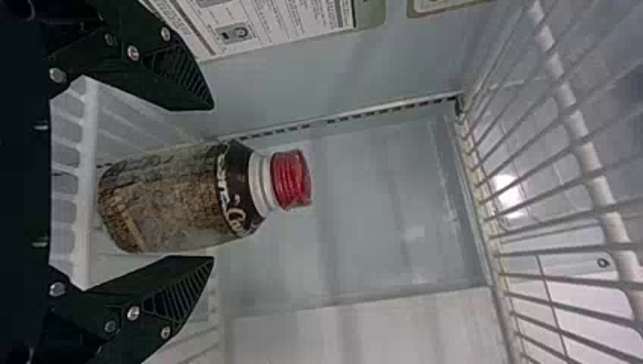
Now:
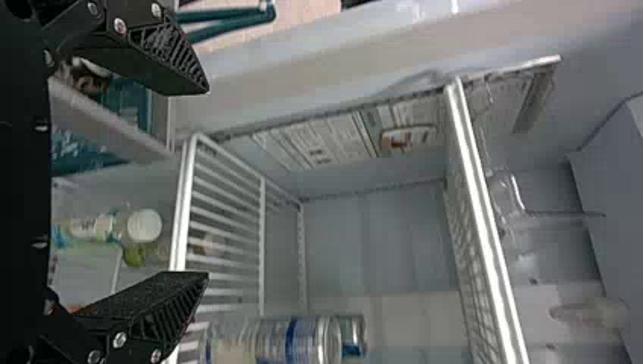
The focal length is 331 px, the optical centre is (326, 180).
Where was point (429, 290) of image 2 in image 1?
[435, 289]
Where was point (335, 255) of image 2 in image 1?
[272, 238]
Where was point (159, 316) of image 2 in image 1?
on the gripper
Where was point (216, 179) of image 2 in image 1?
out of view
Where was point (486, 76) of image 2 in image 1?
out of view
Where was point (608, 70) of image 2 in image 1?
out of view
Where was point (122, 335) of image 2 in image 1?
on the gripper
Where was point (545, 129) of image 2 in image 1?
out of view
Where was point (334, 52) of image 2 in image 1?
out of view
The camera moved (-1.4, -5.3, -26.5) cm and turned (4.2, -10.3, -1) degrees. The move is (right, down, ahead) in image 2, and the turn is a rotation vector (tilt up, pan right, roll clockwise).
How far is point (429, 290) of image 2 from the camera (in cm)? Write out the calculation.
Same point in image 1: (435, 289)
Lens distortion: small
Without the rotation = (435, 289) rotated by (-4.2, 10.3, 1) degrees = (508, 330)
Shift in x = 508 − 429 = 79 px
Pixels from centre = 508 − 326 = 182 px
Depth = (focal length × move right − pixels from centre × move ahead) ÷ shift = (331 × (-1.4) − 182 × (-26.5)) ÷ 79 = (-463.4 − (-4823)) ÷ 79 = 4359.6 ÷ 79 = 55.2 cm
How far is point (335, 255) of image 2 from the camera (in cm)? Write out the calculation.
Same point in image 1: (272, 238)
Lens distortion: small
Without the rotation = (272, 238) rotated by (-4.2, 10.3, 1) degrees = (330, 262)
Shift in y = 262 − 255 = 7 px, too small to triangulate
Depth by eye ≈ 63.0 cm
